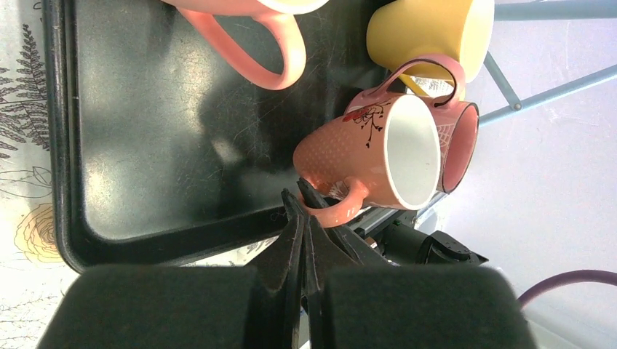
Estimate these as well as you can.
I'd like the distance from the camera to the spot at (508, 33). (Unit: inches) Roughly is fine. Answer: 23 inches.
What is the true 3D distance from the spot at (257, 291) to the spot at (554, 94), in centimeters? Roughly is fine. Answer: roughly 43 centimeters
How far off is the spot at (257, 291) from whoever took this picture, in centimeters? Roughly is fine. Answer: Looks like 4 centimeters.
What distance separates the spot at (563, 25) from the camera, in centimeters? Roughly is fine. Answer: It's 53 centimeters away.
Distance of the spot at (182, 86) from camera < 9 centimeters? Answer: no
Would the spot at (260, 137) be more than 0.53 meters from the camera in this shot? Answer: no
